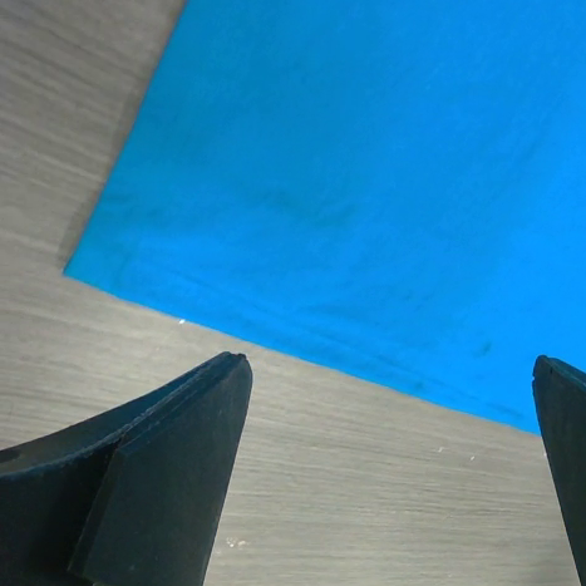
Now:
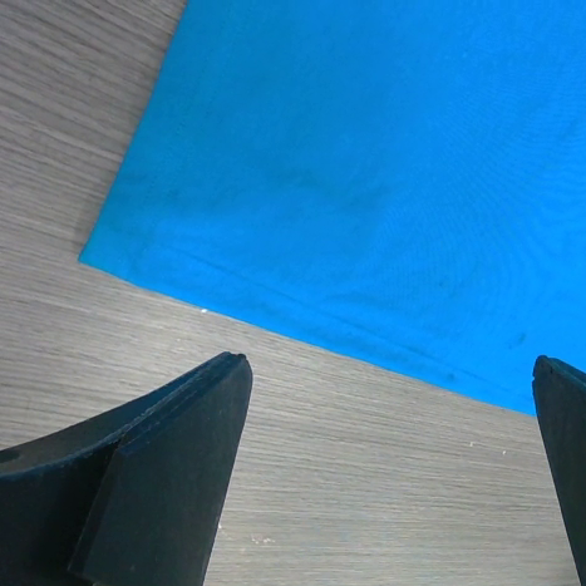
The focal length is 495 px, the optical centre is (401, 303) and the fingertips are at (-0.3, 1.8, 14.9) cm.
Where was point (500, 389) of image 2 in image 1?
[467, 397]
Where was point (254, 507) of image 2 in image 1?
[228, 510]
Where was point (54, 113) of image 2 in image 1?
[43, 139]
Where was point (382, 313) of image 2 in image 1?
[352, 324]
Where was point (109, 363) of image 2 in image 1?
[91, 371]
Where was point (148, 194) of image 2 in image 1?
[130, 213]
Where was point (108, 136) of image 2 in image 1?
[93, 159]
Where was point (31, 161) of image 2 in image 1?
[21, 182]
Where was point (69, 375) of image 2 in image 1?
[52, 382]
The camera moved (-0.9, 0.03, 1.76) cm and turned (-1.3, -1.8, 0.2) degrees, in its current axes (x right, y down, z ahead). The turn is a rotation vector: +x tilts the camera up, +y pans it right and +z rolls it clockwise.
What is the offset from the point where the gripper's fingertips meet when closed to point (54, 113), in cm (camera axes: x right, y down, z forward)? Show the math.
Same point in image 1: (43, 139)
Lens distortion: small
With the camera's turn undone = (43, 139) rotated by (1.3, 1.8, -0.2) degrees = (63, 131)
Disparity in y = 131 − 113 = 18 px
Pixels from centre = 131 − 303 = -172 px
Depth = (focal length × move down − pixels from centre × move ahead) ÷ disparity = (495 × 0.03 − (-172) × 1.76) ÷ 18 = (14.85 − (-302.72)) ÷ 18 = 317.57 ÷ 18 = 17.6 cm
Right of the camera ≈ -12.5 cm
Down from the camera ≈ -6.9 cm
Offset = (right, down, depth) − fingertips = (-12.5, -6.9, 17.6) − (-0.3, 1.8, 14.9) = (-12.2, -8.7, 2.7) cm
Between the fingers? no
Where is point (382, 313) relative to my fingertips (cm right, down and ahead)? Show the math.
Same point in image 1: (352, 324)
Lens distortion: small
With the camera's turn undone = (352, 324) rotated by (1.3, 1.8, -0.2) degrees = (368, 313)
Disparity in x = 368 − 382 = -14 px
Pixels from centre = 368 − 401 = -33 px
Depth = (focal length × move right − pixels from centre × move ahead) ÷ disparity = (495 × (-0.9) − (-33) × 1.76) ÷ (-14) = (-445.5 − (-58.08)) ÷ (-14) = -387.42 ÷ (-14) = 27.7 cm
Right of the camera = (x − centre x) × depth ÷ focal length = (382 − 401) × 27.7 ÷ 495 = -1.1 cm
Down from the camera = (y − centre y) × depth ÷ focal length = (313 − 303) × 27.7 ÷ 495 = 0.6 cm
Offset = (right, down, depth) − fingertips = (-1.1, 0.6, 27.7) − (-0.3, 1.8, 14.9) = (-0.8, -1.2, 12.8) cm
Between the fingers? no
